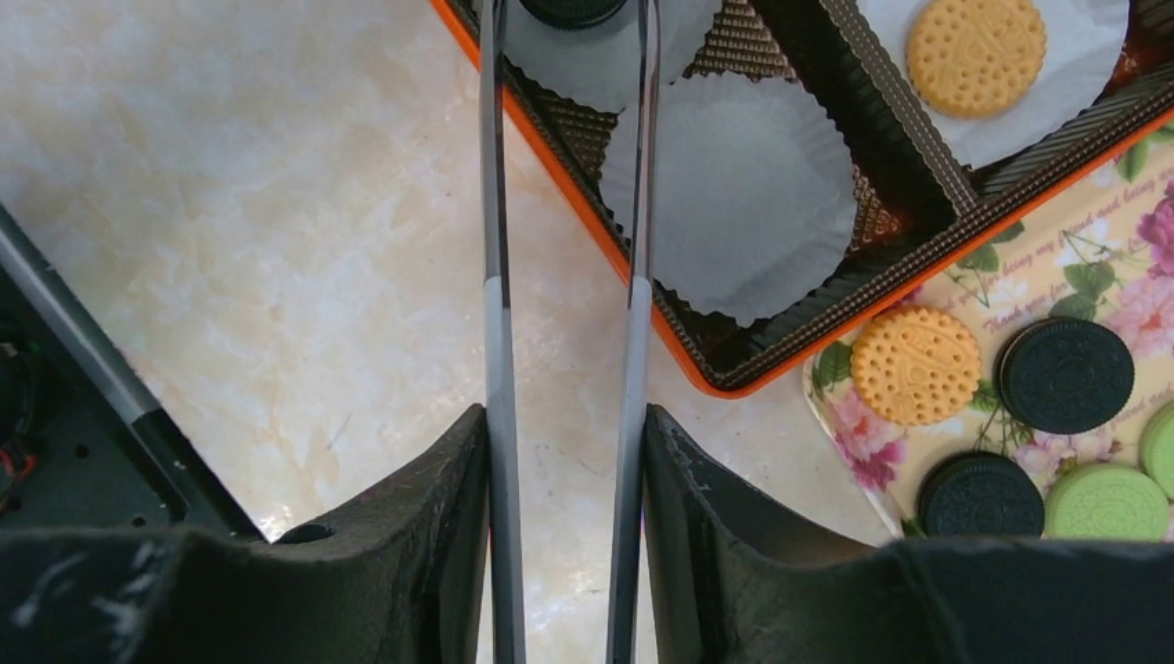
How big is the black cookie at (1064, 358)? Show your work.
Physical span ≈ 4.5 cm
Edge pixels: (1064, 318), (1064, 433)
Apparent span = 433 - 318 = 115 px
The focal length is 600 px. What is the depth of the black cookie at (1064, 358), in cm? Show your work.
Depth = focal length × physical span / apparent span = 600 × 4.5 / 115 = 23.5 cm
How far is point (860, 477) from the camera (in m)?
0.23
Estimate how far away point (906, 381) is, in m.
0.23
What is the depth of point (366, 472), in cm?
26.3
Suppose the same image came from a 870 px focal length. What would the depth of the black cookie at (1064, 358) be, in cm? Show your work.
Depth = focal length × physical span / apparent span = 870 × 4.5 / 115 = 34.0 cm
